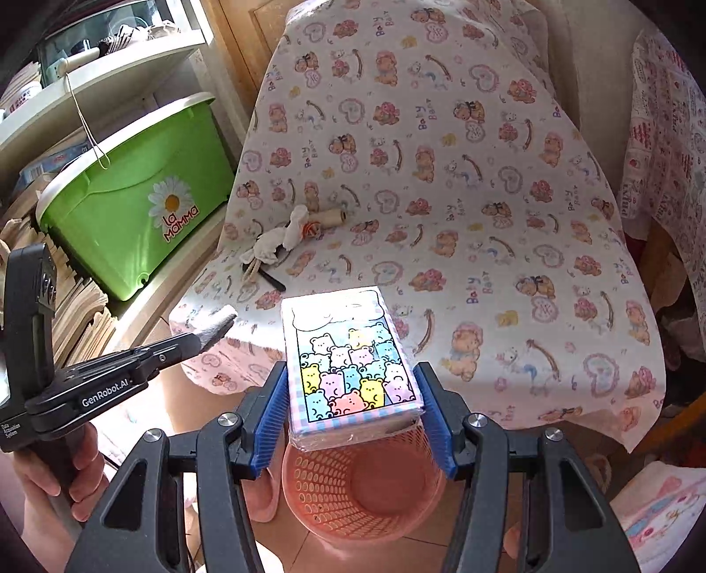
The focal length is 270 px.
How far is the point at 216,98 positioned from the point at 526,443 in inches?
29.14

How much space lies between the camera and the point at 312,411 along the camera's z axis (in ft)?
0.31

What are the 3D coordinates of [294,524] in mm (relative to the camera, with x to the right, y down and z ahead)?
(-129, 503, 432)

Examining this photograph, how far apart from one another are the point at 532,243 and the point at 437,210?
0.420 feet

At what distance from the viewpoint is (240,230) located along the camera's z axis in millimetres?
440

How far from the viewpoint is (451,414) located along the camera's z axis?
80mm

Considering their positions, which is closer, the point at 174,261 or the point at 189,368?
the point at 189,368

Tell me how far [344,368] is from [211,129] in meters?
0.63

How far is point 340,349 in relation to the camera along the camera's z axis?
0.383ft

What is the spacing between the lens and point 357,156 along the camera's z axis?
32.2 centimetres

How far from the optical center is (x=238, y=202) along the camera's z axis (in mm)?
392

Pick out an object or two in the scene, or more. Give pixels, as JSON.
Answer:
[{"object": "perforated mesh wall", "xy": [318, 498]}]

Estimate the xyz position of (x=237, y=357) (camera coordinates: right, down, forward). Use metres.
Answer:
(-0.135, 0.070, 0.292)

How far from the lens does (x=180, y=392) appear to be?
42.3 cm

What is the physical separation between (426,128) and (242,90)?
513 mm

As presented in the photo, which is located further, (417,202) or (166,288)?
(166,288)

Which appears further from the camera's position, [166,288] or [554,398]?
[166,288]

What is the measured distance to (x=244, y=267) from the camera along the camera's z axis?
348 mm
